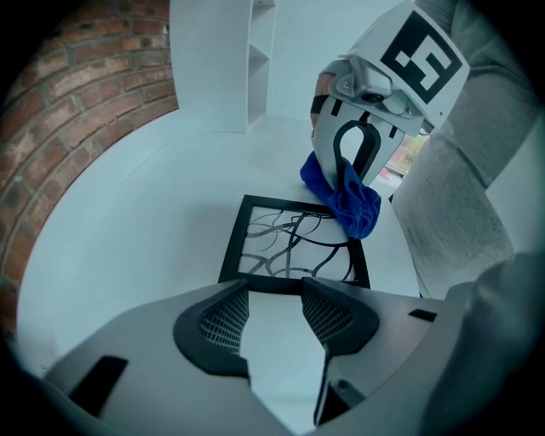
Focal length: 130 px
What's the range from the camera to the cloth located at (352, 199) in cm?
11 cm
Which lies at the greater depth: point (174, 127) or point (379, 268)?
point (174, 127)
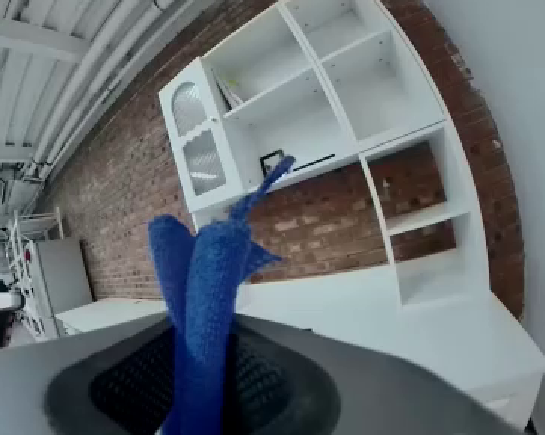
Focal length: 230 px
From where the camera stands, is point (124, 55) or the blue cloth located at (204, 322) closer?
the blue cloth located at (204, 322)
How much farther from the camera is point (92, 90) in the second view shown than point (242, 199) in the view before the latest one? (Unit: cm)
106 cm
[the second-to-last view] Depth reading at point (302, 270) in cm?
12 cm
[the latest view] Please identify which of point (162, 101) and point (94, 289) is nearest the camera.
point (162, 101)
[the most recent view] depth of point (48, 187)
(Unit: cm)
234 cm
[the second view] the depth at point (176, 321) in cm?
9 cm
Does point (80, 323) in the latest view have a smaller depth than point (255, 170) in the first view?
nope
